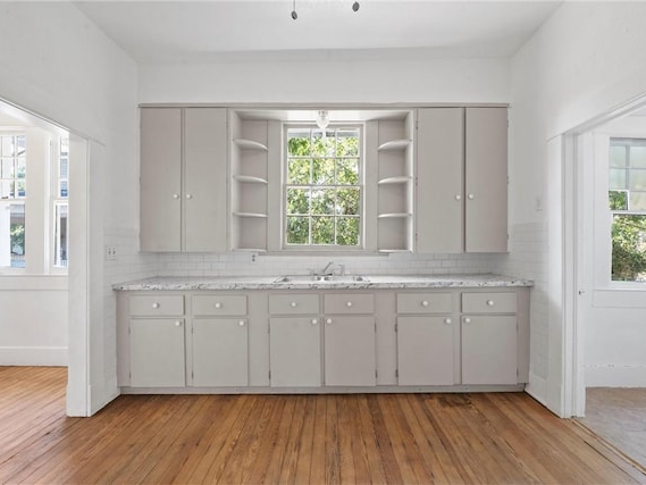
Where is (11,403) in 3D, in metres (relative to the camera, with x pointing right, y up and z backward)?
(-2.47, -1.28, -3.25)

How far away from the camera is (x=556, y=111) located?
3030 millimetres

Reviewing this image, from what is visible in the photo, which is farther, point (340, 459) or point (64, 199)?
point (64, 199)

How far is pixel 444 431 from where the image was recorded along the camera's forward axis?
2751 millimetres

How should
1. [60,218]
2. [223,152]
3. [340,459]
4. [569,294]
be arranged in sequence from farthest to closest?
1. [60,218]
2. [223,152]
3. [569,294]
4. [340,459]

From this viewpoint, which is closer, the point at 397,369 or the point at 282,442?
the point at 282,442

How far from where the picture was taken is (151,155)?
3737 mm

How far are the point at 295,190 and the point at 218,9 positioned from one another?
1808 millimetres

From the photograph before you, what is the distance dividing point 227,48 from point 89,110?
1229 mm

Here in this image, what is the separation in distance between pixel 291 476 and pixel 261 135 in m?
3.06

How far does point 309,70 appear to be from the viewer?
3745 mm

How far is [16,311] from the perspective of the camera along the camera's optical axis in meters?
4.29

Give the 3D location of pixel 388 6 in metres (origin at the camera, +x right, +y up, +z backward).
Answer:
(0.47, 1.67, -2.89)

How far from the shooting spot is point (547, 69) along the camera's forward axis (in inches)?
124

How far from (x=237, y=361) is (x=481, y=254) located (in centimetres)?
255

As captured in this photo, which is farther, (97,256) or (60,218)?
(60,218)

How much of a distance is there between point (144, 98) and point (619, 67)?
3.67 m

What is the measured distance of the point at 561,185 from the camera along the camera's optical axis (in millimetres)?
2975

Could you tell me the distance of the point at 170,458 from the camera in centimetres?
242

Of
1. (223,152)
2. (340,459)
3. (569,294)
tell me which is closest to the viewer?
(340,459)

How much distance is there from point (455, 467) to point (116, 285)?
2.83 metres

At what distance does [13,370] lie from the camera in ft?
13.4

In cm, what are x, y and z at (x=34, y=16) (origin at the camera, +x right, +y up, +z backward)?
(-179, 140, -254)
